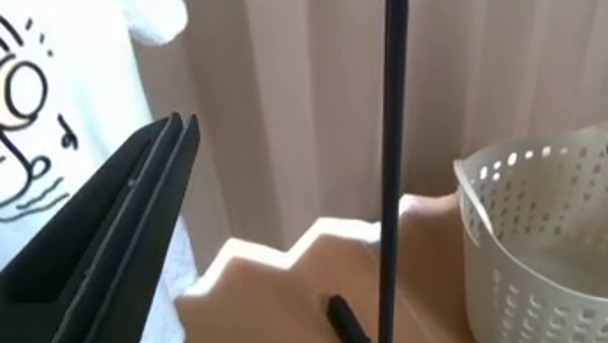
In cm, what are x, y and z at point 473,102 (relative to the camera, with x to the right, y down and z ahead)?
(38.3, -15.6, 125.5)

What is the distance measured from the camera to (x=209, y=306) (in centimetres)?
119.5

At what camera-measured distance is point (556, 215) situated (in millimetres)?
1155

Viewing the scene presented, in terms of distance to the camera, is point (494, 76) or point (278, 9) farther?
point (494, 76)

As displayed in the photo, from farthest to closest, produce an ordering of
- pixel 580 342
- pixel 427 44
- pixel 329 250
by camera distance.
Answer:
pixel 329 250
pixel 427 44
pixel 580 342

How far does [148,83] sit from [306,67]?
0.292m

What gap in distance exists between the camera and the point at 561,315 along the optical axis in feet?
2.656

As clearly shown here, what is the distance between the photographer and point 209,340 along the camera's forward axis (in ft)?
3.719

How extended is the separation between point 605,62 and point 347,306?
880 mm

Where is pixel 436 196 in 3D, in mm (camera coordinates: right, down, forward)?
(334, 59, 1413)

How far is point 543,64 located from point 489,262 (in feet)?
2.046

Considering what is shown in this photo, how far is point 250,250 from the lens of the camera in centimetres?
128.4

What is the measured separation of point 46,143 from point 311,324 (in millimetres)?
751

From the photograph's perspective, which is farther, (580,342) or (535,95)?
(535,95)

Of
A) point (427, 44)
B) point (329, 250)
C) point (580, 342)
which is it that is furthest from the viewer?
point (329, 250)

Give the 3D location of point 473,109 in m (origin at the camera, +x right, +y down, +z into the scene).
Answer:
(0.387, -0.141, 1.268)

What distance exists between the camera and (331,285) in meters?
1.216

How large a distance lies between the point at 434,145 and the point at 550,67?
0.331 m

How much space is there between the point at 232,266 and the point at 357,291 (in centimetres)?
27.7

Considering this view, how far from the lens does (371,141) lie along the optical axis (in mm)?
1188

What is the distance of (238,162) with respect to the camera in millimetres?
1110

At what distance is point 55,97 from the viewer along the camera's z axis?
506 mm

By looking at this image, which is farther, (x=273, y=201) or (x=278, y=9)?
(x=273, y=201)
